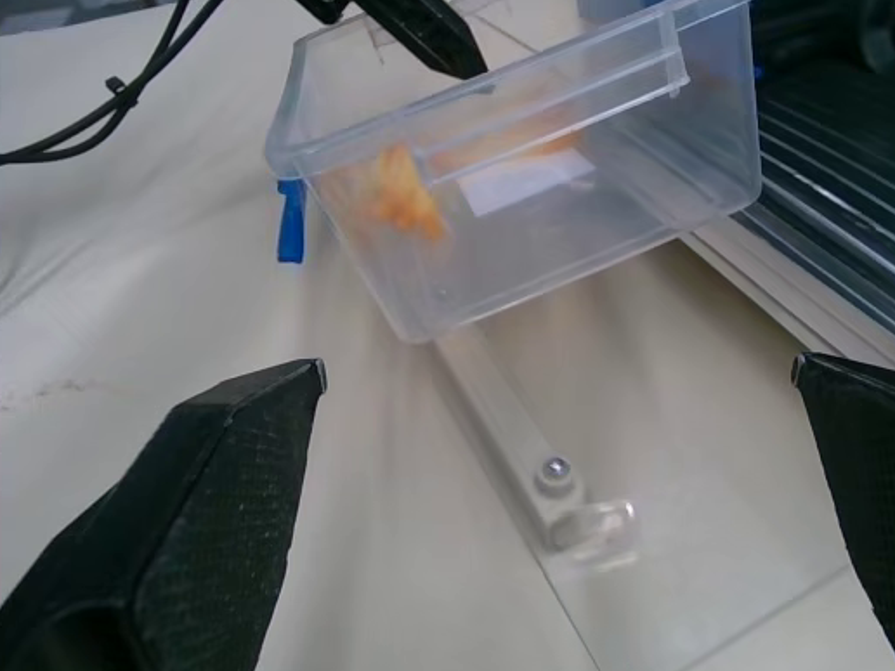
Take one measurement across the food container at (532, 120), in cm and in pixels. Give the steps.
True size ≈ 14.6 cm
Edges: (324, 206), (750, 31)
Size in pixels = √((750 − 324)² + (206 − 31)²) = 461 px
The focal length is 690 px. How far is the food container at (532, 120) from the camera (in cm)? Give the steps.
Depth = focal length × true size ÷ size in pixels = 690 × 14.6 ÷ 461 = 21.9 cm
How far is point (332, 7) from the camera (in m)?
0.292
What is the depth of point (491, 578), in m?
0.224
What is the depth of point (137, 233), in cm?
38.9
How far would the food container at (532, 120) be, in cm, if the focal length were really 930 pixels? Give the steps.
Depth = focal length × true size ÷ size in pixels = 930 × 14.6 ÷ 461 = 29.5 cm
